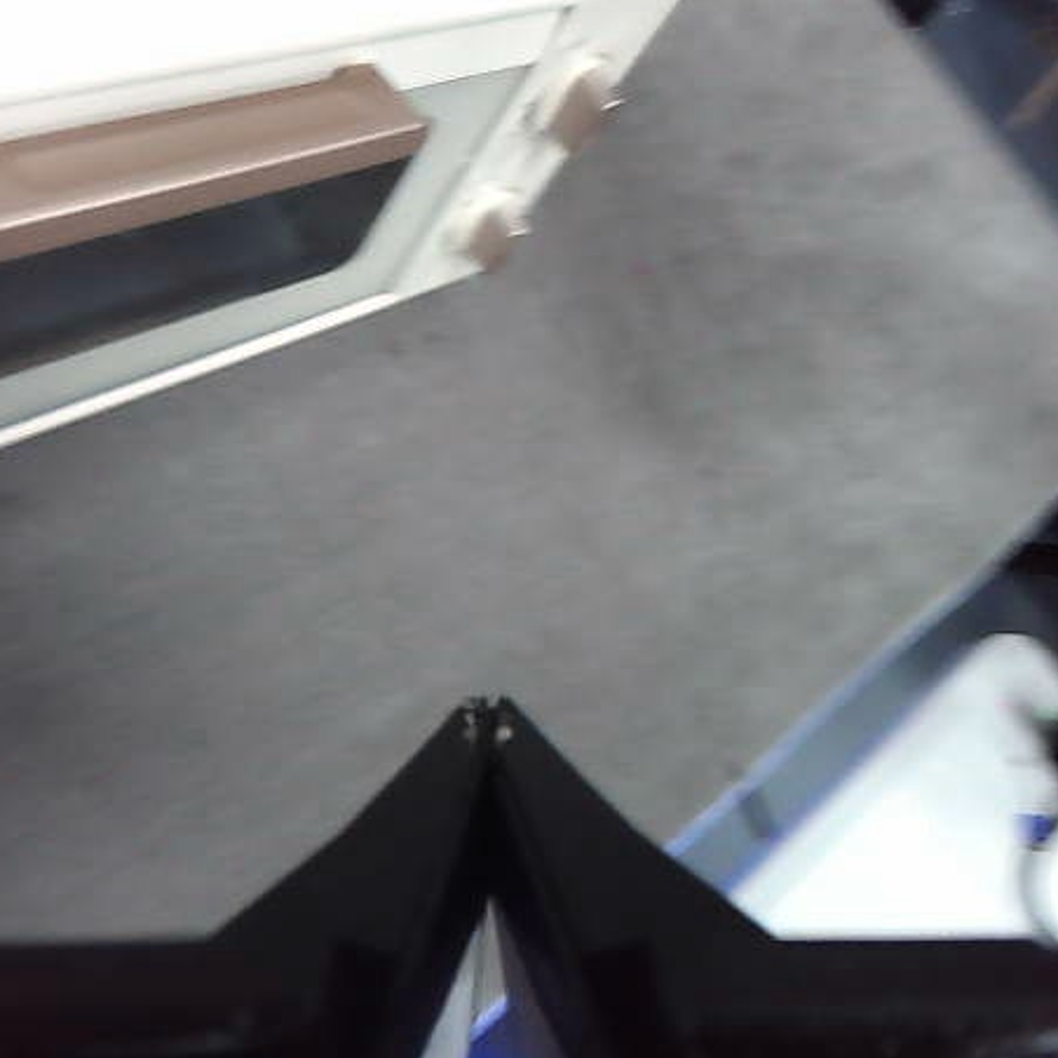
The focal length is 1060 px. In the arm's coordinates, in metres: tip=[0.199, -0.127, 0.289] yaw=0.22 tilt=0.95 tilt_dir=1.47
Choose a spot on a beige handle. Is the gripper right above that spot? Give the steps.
Beige handle: pixel (29, 195)
Spot straight below the gripper: (135, 1015)
Gap right in the picture ≈ -0.072 m
Gap up in the picture ≈ 0.143 m
Picture right, in the arm's axes = (cos(yaw), sin(yaw)) = (cos(0.22), sin(0.22)) = (0.976, 0.218)
Picture up, in the arm's axes = (-sin(yaw), cos(yaw)) = (-0.218, 0.976)
Move = gap right × picture right + gap up × picture up = -0.072 × (0.976, 0.218) + 0.143 × (-0.218, 0.976) = (-0.101, 0.124) m
Goal = tip + move = (0.199, -0.127) + (-0.101, 0.124) = (0.098, -0.003) m
Length of the move = √((-0.101)² + 0.124²) = 0.160 m
Lined up (within 0.02 m)? 0.160 ≥ 0.02, so no
